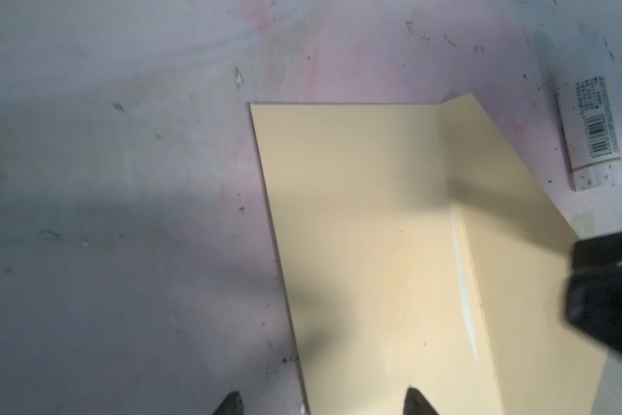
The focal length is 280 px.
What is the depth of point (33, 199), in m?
0.095
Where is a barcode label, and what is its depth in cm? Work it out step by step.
Location: (598, 141)
Edge pixels: (592, 116), (602, 155)
Apparent size = √((602 - 592)² + (155 - 116)²) = 40 px
True size ≈ 2.6 cm
Distance from the camera = focal length · true size / apparent size = 280 · 2.6 / 40 = 18.2 cm
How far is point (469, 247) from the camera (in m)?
0.165
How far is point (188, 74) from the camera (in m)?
0.117
